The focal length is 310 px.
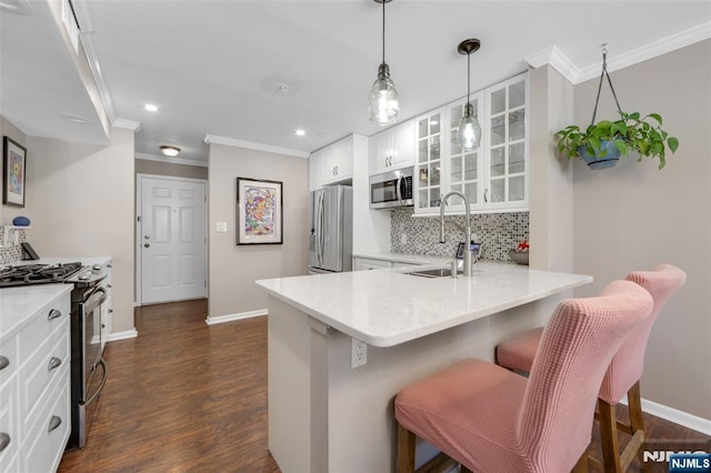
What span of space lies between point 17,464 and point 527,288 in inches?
79.4

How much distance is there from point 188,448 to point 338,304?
137 cm

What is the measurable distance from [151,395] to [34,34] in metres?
2.19

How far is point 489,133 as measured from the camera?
8.25ft

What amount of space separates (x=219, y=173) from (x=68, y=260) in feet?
5.75

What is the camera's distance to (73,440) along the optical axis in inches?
64.8

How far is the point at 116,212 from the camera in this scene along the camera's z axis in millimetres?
3283

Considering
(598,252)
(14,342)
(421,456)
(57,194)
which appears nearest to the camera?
(14,342)

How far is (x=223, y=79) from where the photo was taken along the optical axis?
2422 millimetres

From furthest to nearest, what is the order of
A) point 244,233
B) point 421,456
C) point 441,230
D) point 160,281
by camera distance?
point 160,281
point 244,233
point 441,230
point 421,456

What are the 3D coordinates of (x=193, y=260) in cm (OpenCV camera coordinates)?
(-274, 40, 523)

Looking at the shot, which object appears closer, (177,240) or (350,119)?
(350,119)

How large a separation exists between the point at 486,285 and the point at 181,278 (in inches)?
200

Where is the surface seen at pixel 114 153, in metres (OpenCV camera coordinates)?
(-2.55, -0.88, 3.28)

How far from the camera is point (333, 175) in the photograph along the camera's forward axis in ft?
13.4

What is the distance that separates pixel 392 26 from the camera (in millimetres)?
1801

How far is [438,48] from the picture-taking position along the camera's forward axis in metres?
2.01

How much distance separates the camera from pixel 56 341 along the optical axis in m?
1.40

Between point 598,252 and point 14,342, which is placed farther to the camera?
point 598,252

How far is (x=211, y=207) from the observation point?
3869mm

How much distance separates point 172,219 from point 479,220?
464 cm

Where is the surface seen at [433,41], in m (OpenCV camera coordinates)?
(0.49, -1.22, 1.94)

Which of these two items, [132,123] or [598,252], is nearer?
[598,252]
